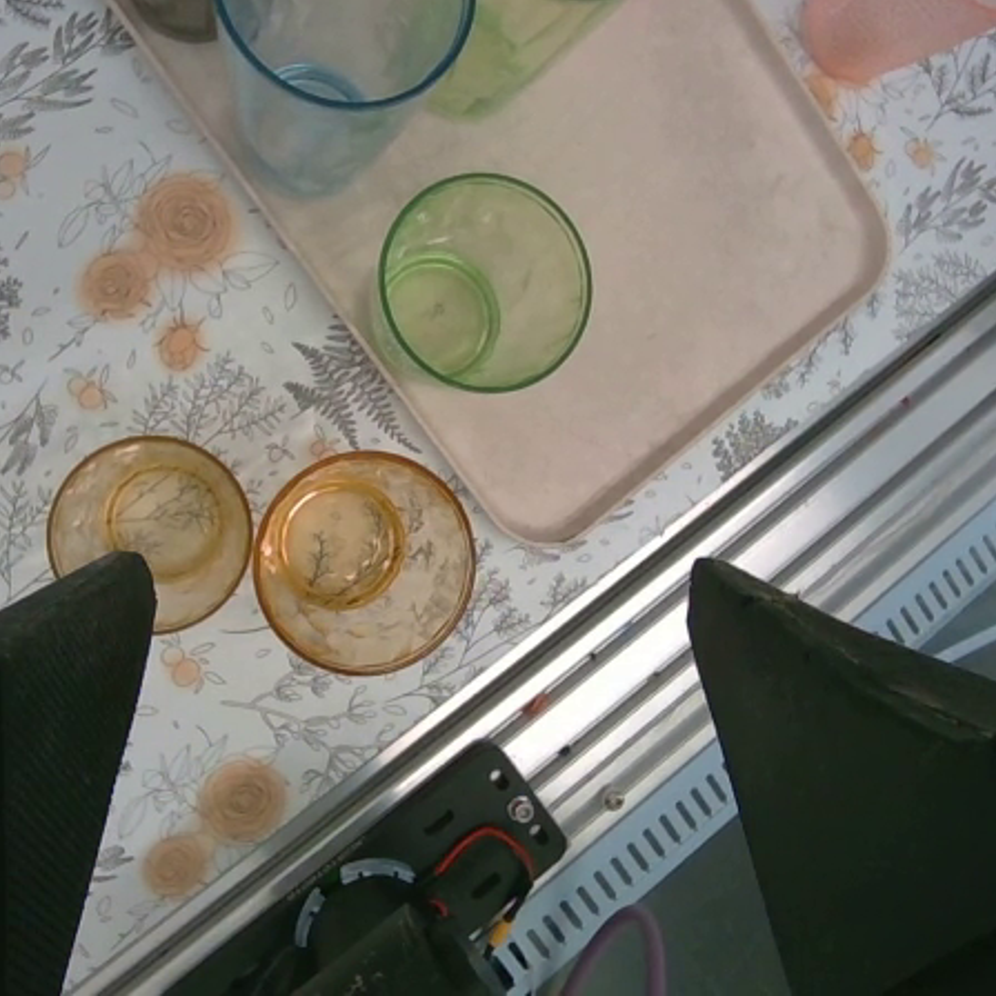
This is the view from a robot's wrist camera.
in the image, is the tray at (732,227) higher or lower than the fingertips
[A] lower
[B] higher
B
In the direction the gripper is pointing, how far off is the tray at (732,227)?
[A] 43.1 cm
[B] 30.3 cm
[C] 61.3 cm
B
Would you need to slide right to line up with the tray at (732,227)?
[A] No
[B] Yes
B
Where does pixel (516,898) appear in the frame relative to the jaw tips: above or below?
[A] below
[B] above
A
